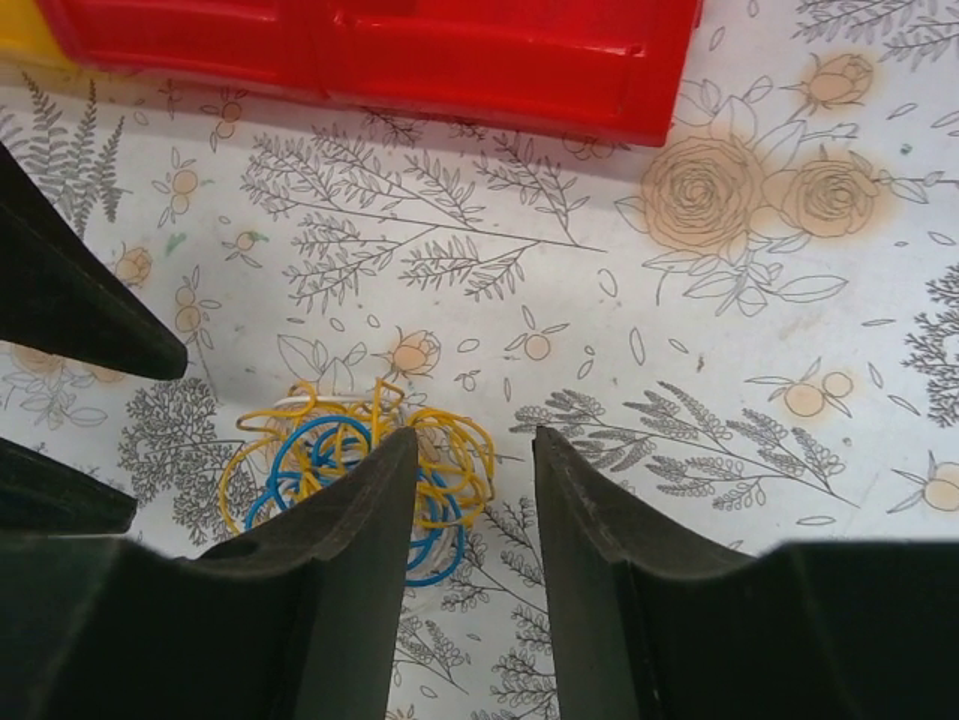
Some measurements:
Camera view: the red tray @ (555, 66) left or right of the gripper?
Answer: right
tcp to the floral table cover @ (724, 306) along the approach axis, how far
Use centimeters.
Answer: 6.1 cm
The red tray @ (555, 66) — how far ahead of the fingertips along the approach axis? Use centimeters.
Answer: 10.1 cm
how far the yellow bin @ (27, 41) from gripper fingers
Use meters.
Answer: 0.255 m
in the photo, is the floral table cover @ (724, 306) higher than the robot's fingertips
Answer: yes
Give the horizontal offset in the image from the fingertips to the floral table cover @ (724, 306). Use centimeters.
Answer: right: 8.3 cm
